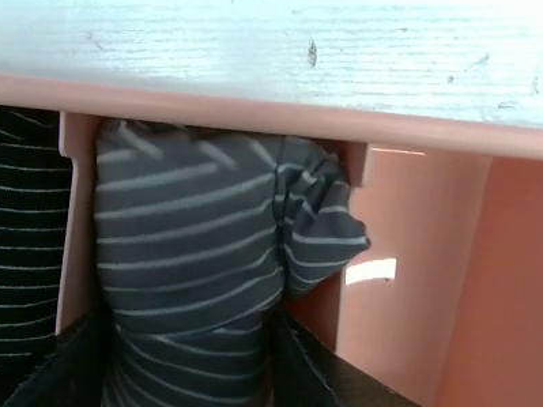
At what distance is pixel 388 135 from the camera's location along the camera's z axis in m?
0.11

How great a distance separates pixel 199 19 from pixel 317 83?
0.04m

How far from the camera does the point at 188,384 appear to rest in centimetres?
13.2

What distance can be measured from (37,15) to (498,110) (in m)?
0.15

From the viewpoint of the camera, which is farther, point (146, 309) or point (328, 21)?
point (328, 21)

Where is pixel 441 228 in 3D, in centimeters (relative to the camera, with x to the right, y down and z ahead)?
(5.7, 0.8, 18.4)

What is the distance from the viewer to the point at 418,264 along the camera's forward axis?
7.38 inches

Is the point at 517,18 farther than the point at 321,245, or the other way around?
the point at 517,18

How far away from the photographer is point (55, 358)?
98 millimetres

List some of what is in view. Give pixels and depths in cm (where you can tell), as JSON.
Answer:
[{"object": "salmon-pink tray", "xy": [319, 120]}, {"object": "rolled grey-and-white striped underwear", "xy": [183, 304], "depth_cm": 12.5}]

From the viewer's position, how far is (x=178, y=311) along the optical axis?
12.6 centimetres

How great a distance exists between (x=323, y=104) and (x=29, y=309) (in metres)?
0.11

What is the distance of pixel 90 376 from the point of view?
4.79 inches

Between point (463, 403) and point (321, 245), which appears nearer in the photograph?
point (321, 245)

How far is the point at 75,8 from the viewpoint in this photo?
0.17 metres

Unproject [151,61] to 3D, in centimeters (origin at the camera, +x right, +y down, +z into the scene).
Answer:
(-3.9, -4.6, 17.0)

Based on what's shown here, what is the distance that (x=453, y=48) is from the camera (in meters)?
0.17

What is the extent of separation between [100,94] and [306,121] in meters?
0.04
